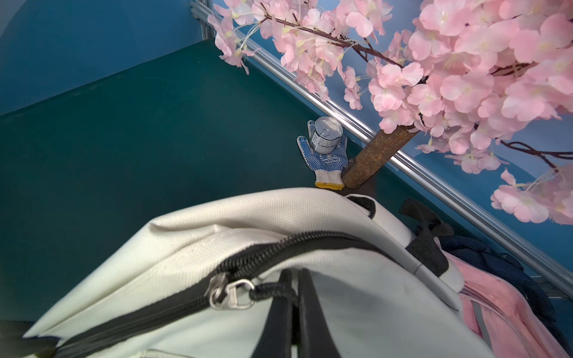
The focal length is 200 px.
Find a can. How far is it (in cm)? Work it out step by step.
Position in the image: (327, 133)
Edges: (320, 153), (332, 118)
Size in the image = √((332 - 320)² + (153 - 118)²) = 37 px
Physical size ≈ 10.8 cm
Distance = focal length × physical size / size in the image = 200 × 10.8 / 37 = 58.4 cm
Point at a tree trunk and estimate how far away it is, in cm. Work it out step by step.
Position in the image: (383, 147)
Edges: (368, 144), (385, 162)
Size in the image = √((385 - 368)² + (162 - 144)²) = 25 px
Physical size ≈ 4.9 cm
Distance = focal length × physical size / size in the image = 200 × 4.9 / 25 = 39.2 cm
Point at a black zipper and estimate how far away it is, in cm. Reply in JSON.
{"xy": [247, 264], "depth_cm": 9.4}
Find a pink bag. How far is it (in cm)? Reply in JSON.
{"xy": [500, 318], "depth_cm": 33.2}
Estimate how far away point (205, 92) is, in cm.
59.7
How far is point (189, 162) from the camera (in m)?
0.470
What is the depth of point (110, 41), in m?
0.521
